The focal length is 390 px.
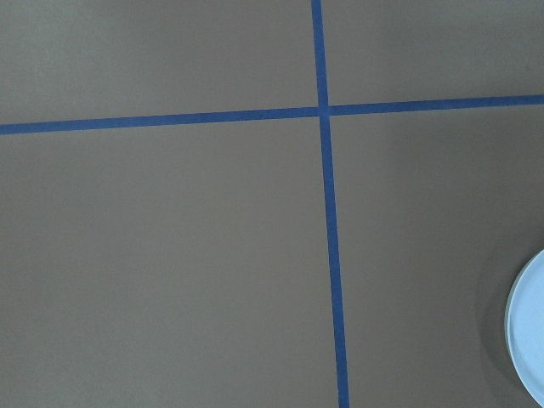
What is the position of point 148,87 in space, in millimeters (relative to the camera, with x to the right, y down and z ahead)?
(-123, -118, 391)

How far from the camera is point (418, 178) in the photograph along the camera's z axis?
15.21 inches

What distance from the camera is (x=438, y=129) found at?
389mm

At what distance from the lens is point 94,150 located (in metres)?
0.388

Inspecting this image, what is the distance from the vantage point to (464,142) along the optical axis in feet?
1.274

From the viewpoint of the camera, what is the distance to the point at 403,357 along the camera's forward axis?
377 mm

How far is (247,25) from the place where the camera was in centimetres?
39.5

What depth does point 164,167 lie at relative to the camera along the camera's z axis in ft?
1.270

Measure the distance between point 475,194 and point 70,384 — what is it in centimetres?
43.3

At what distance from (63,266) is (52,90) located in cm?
17.5

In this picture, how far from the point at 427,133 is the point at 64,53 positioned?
14.56 inches

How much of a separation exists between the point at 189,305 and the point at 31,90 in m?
0.265

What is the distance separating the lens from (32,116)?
0.390 metres

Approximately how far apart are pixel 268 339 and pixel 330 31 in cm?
31.0

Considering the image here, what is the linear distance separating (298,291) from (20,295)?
269 mm

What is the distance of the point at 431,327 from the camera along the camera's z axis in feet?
1.242

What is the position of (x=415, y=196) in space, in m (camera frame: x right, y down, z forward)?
(0.140, -0.009, 0.385)

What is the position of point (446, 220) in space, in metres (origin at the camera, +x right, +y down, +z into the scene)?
(0.170, 0.014, 0.384)
